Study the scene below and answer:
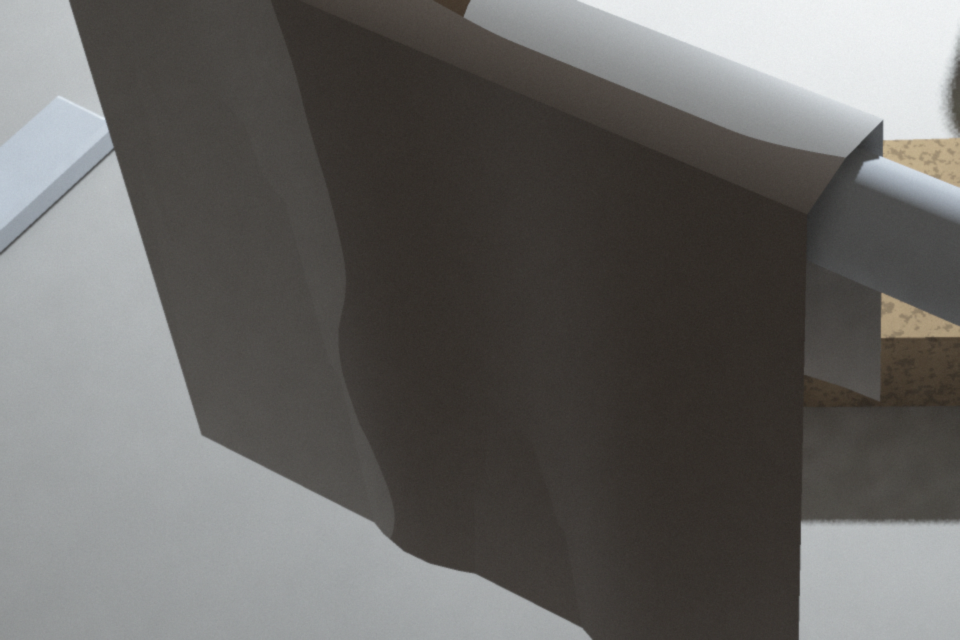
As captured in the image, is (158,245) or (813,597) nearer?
(158,245)

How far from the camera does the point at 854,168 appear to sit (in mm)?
333

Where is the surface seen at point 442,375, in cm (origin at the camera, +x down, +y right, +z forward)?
(1.3, -0.9, 44.6)

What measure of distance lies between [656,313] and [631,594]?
10.4cm

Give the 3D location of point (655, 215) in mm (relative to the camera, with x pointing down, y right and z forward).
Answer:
(-19, 32, 353)

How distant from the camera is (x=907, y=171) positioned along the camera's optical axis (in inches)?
13.10

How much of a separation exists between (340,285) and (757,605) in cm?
12.0

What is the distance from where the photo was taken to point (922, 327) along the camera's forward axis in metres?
0.561

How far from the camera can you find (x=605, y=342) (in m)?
0.392

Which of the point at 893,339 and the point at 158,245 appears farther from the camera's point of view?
the point at 893,339

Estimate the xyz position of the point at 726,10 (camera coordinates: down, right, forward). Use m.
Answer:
(-0.114, 0.091, 0.707)

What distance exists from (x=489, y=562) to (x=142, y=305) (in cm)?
20.1

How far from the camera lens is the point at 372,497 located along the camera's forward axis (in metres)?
0.511

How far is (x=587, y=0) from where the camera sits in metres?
0.720

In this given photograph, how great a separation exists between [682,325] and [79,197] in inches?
14.44

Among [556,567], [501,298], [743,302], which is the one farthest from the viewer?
[556,567]

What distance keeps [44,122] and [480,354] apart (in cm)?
31.7

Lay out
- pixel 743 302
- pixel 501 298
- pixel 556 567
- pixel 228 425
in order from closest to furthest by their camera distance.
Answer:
pixel 743 302 < pixel 501 298 < pixel 556 567 < pixel 228 425

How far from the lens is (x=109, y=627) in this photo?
56.9 centimetres

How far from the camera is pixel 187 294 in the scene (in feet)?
1.632

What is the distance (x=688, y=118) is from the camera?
34.3 cm

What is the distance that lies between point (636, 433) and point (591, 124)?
8.4 cm

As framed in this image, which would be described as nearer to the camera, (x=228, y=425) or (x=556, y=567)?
(x=556, y=567)
